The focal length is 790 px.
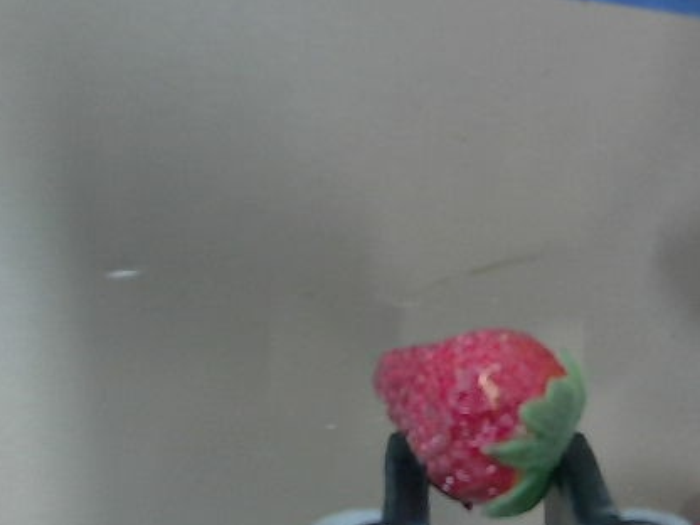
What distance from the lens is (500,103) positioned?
0.514 feet

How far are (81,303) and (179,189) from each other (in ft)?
0.117

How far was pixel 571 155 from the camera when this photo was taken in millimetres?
159

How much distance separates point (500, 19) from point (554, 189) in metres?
0.036

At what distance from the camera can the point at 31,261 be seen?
17.8 centimetres

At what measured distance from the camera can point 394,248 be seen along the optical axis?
0.169 m

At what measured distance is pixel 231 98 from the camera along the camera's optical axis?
16.1cm

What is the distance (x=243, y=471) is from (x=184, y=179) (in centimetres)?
7.2

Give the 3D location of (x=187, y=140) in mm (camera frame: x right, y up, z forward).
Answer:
(-33, 25, 165)

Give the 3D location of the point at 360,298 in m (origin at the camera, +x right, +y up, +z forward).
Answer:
(0.002, -0.008, 0.174)

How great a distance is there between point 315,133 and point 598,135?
0.188ft

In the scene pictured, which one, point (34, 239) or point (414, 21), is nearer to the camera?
point (414, 21)

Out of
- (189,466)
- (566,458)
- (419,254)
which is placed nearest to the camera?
(566,458)

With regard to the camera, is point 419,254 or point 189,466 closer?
point 419,254

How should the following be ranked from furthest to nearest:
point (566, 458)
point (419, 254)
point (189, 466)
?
point (189, 466), point (419, 254), point (566, 458)

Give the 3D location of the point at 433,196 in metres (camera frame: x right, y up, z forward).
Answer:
(0.017, 0.014, 0.164)

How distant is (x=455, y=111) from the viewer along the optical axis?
0.158m

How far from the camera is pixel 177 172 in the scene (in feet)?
0.550

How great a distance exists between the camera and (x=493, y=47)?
15.3 centimetres

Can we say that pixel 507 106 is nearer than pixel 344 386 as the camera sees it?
Yes

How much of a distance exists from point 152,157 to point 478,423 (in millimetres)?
86

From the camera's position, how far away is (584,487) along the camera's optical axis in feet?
0.423
